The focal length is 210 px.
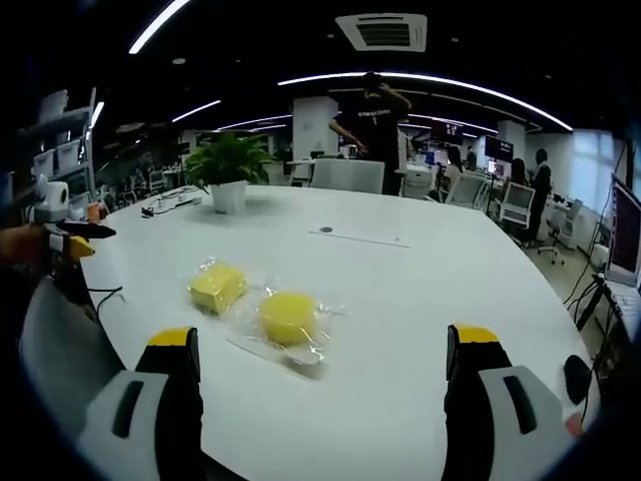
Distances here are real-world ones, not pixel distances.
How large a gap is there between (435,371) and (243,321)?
28.2 cm

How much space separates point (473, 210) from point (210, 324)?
111.3cm

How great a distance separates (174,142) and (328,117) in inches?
164.44

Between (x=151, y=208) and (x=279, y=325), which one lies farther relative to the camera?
(x=151, y=208)

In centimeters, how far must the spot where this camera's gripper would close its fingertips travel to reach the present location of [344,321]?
18.5

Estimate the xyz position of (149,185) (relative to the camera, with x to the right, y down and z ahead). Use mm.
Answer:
(-4526, -1331, 4022)

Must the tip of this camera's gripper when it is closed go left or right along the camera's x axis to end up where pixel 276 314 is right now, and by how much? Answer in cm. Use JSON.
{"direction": "left", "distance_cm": 7.2}

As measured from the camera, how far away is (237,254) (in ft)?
1.59

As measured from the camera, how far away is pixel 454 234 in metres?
0.58

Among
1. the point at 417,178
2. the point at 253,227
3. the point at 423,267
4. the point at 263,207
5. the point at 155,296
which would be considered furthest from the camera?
the point at 417,178

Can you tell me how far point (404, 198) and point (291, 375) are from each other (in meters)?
0.95

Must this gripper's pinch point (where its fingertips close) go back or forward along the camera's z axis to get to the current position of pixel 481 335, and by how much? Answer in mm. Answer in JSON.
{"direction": "back", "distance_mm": 54}

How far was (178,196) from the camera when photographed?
1170 millimetres

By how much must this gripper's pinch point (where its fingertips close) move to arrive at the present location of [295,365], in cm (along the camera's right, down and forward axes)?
(-4.5, 10.4, 9.8)

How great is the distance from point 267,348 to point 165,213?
0.95 metres

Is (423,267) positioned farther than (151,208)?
No

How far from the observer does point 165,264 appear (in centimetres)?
42.6

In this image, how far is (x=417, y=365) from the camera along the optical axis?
8.40 inches

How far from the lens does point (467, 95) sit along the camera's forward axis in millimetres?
3092

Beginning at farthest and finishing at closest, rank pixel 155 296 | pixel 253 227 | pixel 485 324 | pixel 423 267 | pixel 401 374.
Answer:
pixel 253 227 → pixel 423 267 → pixel 155 296 → pixel 485 324 → pixel 401 374

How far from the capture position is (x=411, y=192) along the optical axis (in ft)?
9.05

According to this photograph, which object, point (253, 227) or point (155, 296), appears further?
point (253, 227)

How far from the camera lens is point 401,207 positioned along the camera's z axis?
0.83m

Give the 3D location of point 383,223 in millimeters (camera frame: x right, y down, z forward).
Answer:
(195, -41, 663)

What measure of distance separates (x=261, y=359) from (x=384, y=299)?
8.64 inches

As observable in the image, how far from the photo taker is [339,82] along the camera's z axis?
3842mm

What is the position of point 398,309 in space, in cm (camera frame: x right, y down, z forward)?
(12.2, 11.8, 31.4)
